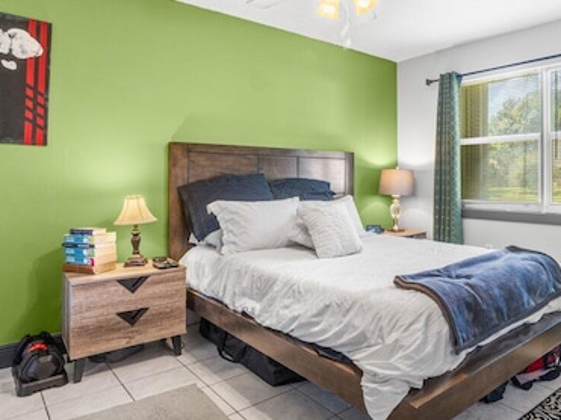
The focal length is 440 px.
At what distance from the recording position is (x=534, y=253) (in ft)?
8.39

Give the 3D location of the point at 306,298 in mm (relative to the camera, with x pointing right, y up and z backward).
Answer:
(143, -437, -2270)

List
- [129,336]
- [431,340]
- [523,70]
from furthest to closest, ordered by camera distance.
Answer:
[523,70] → [129,336] → [431,340]

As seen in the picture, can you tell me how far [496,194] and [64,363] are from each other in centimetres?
370

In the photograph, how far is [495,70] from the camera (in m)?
3.91

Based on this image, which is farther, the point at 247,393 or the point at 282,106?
the point at 282,106

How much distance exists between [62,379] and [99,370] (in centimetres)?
22

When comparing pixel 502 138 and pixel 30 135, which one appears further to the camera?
pixel 502 138

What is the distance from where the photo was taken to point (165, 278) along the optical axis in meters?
3.04

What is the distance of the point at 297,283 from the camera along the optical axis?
2384 mm

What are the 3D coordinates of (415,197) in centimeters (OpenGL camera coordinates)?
(153, 14, -483)

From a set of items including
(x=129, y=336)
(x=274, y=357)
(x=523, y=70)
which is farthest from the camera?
(x=523, y=70)

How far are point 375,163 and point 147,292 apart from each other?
2.82 meters

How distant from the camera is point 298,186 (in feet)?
13.0

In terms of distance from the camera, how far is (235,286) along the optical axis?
9.35ft

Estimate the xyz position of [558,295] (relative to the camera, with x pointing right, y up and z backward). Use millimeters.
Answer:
(1594, -497, -2358)

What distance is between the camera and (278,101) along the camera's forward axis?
4.09 metres

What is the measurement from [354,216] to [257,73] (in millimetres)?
1532

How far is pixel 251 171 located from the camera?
3.90 meters

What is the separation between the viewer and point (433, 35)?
3.95m

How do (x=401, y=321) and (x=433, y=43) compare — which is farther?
(x=433, y=43)

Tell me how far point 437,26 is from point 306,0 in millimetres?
1242

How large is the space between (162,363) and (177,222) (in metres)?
1.02
